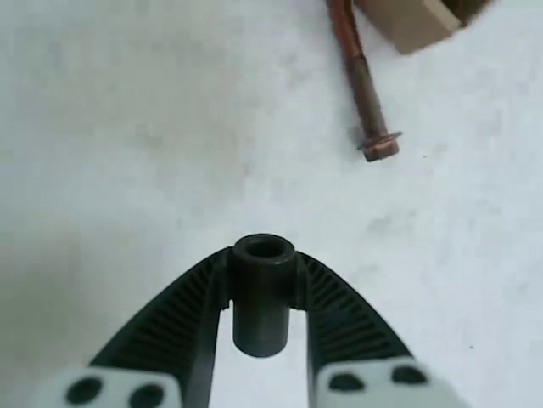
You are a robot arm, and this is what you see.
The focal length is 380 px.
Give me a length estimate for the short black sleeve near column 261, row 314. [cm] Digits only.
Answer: 4
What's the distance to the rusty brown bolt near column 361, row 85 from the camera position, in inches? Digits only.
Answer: 7
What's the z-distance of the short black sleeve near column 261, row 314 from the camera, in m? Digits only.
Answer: 0.12
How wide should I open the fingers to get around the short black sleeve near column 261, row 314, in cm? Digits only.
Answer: 2
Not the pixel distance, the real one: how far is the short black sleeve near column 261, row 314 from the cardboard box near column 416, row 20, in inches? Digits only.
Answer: 5
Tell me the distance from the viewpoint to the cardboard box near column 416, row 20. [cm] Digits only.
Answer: 15
